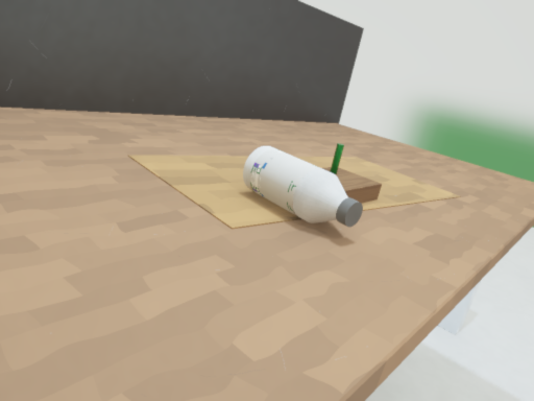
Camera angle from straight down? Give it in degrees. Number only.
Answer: 72
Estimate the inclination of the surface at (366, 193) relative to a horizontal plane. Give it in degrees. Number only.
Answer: 90
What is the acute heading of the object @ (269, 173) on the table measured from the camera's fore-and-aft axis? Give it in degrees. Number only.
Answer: 45
